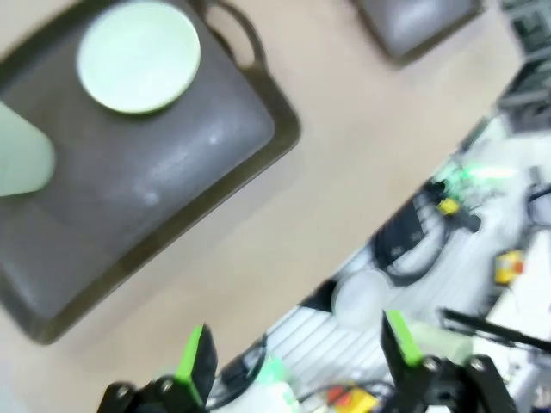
what depth is the spot at pixel (355, 161) at
Use a full sentence. The camera's distance to the spot at pixel (355, 161) comes out to 38.8 cm.
What's the camera's distance to the spot at pixel (229, 201)? Use a full sentence. In this image, the depth of the spot at pixel (229, 201) is roughly 33.9 cm.
How far is the spot at pixel (136, 57) to the spot at pixel (85, 37)? Use a full sentence. Taking depth into account, the spot at pixel (136, 57) and the spot at pixel (85, 37) are 9.7 cm apart.
